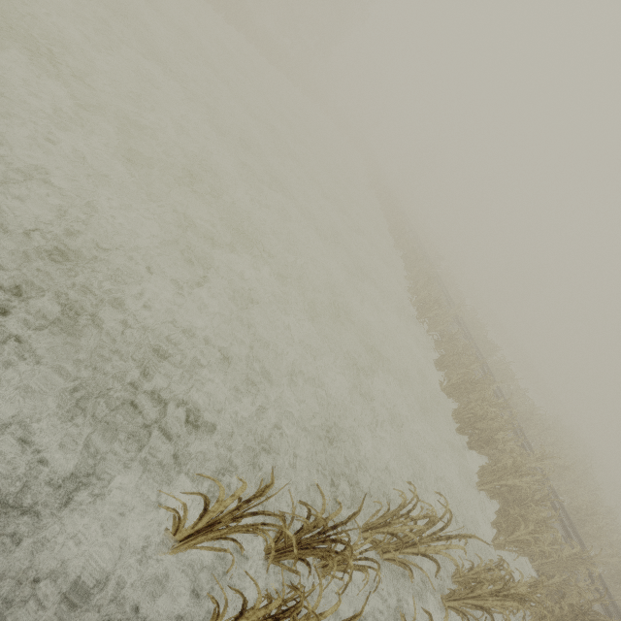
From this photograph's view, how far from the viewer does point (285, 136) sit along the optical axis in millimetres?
19688

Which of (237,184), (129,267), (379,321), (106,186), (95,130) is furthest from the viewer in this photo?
(379,321)

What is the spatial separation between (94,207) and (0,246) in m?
1.79

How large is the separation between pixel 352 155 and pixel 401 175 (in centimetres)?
2196

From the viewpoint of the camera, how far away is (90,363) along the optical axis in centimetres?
375

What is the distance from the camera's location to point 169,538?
3.16 metres

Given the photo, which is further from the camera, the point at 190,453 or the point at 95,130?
the point at 95,130

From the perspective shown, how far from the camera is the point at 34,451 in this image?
291 centimetres

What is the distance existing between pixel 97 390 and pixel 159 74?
11695mm

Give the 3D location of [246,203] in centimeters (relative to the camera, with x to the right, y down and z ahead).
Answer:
(-206, -347, 1005)

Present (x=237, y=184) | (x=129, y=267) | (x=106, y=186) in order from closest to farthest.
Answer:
(x=129, y=267) < (x=106, y=186) < (x=237, y=184)

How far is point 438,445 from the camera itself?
9766 millimetres

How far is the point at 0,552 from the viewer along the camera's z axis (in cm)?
243

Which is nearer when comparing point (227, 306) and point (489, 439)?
point (227, 306)

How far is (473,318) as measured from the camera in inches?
972

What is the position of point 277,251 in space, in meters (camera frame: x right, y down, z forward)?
(-1.03, -1.81, 9.56)

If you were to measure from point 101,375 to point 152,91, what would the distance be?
9.72 m

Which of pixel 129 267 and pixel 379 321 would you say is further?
pixel 379 321

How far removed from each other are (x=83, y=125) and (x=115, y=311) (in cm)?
468

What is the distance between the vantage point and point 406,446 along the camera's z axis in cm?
823

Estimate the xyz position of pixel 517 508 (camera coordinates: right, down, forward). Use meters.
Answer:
(5.70, 5.46, 8.55)

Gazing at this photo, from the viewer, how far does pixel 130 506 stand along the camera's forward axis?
10.5 ft
